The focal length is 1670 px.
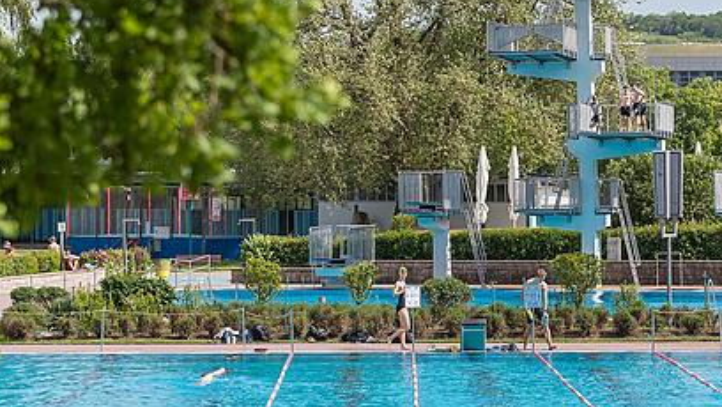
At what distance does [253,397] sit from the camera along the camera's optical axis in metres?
27.5

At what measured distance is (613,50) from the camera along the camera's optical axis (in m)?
51.7

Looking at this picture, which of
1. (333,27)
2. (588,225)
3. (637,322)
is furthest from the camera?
(333,27)

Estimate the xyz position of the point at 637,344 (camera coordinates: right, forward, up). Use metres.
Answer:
(5.58, 33.39, -2.83)

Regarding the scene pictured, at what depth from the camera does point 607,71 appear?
202 feet

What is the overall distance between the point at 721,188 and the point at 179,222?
31.9 meters

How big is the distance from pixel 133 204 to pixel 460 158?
78.3 ft

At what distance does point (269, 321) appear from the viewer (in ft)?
114

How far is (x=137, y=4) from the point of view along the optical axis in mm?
7309

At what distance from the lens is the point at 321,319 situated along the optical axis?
34.7 m

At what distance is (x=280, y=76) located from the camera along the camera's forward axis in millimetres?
7075

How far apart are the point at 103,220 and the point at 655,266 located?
100 ft

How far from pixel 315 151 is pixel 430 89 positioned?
4538 mm

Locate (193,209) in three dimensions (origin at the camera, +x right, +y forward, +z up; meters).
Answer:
(-7.29, 73.06, -0.27)

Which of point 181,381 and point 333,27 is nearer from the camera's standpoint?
point 181,381

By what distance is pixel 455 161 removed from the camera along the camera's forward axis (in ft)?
189

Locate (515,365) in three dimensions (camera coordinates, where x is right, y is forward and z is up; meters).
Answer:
(2.88, 30.95, -3.02)

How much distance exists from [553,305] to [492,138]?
72.4 feet

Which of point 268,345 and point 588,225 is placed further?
point 588,225

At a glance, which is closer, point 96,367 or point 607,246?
point 96,367

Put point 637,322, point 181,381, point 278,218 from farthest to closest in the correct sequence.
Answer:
point 278,218, point 637,322, point 181,381

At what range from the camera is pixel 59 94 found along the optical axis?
7.54m

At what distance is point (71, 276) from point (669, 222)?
2254cm
